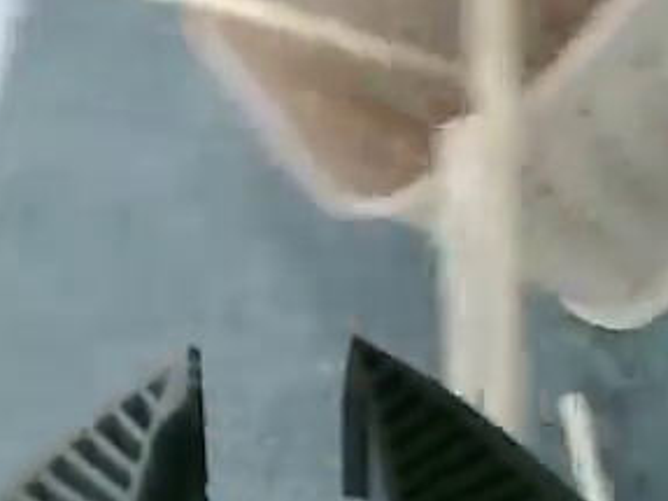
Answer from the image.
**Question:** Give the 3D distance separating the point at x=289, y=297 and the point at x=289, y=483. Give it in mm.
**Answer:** approximately 56 mm

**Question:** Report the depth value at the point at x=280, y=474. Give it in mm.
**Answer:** approximately 322 mm

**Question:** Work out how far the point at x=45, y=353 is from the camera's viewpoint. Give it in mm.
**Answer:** approximately 361 mm

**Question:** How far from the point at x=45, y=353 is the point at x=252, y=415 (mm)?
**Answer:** approximately 82 mm

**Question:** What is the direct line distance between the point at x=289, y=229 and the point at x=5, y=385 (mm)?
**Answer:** approximately 116 mm

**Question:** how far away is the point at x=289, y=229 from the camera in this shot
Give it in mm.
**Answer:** approximately 334 mm

